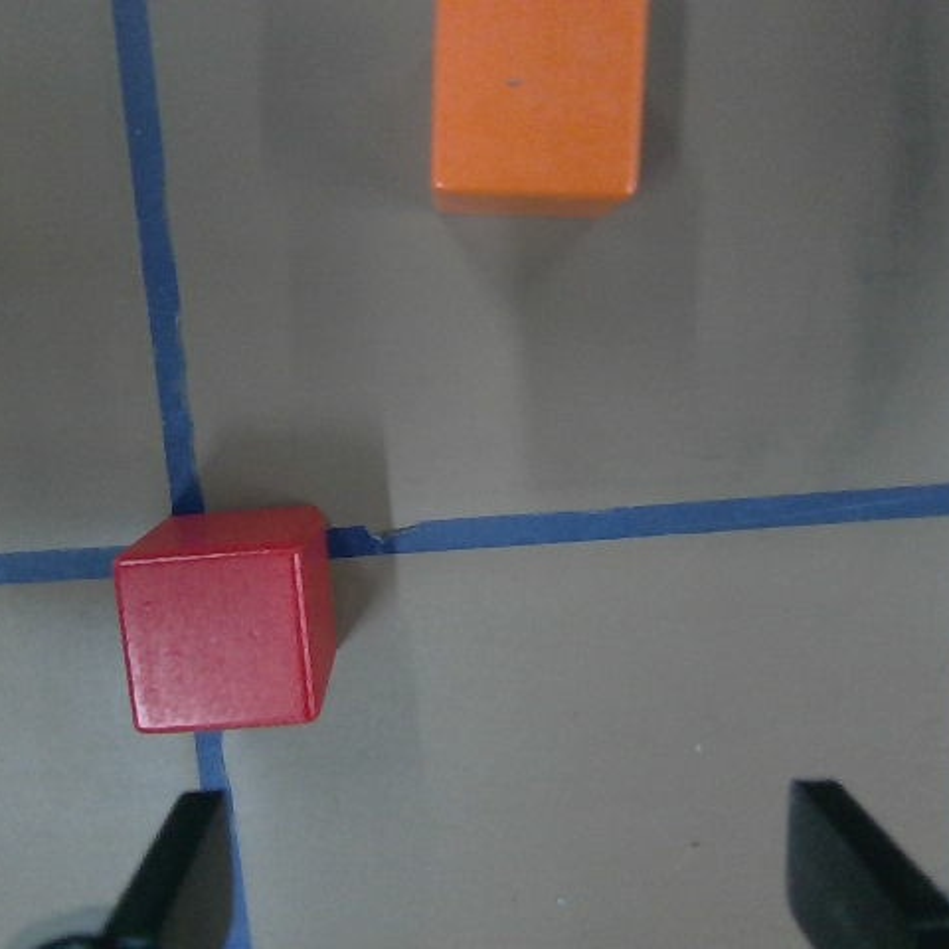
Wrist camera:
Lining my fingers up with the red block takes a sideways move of 6.6 centimetres left.
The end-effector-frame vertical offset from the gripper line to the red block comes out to 1.6 centimetres up.
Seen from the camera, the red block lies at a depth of 23.7 centimetres.
